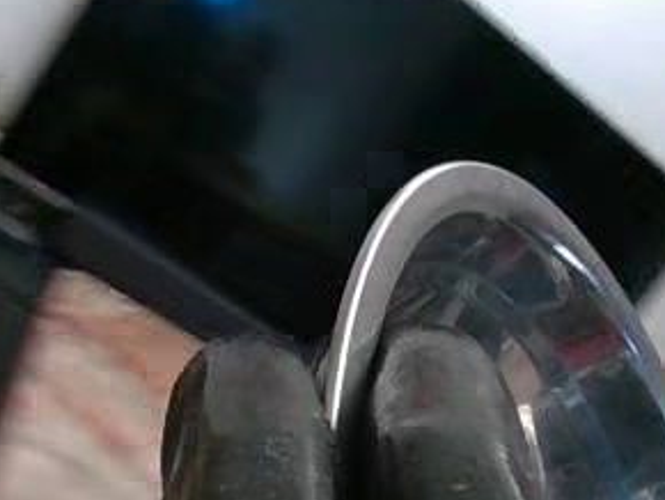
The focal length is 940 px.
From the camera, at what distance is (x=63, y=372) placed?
0.63m

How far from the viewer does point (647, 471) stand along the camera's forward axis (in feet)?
0.68

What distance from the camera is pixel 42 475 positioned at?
0.49m

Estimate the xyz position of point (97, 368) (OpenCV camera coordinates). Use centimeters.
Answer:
(-17.2, 8.6, 66.9)

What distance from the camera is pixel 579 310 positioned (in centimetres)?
20.0

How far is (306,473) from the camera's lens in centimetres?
6.9

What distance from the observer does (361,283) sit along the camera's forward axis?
0.11m

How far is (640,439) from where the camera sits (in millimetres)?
207

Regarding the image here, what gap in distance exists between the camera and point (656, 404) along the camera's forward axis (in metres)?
0.20

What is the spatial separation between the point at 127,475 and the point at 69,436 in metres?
0.04

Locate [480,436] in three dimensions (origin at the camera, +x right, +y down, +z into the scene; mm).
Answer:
(12, 15, 76)

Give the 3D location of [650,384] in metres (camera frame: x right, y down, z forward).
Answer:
(0.068, 0.029, 0.205)

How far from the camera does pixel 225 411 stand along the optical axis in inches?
3.04
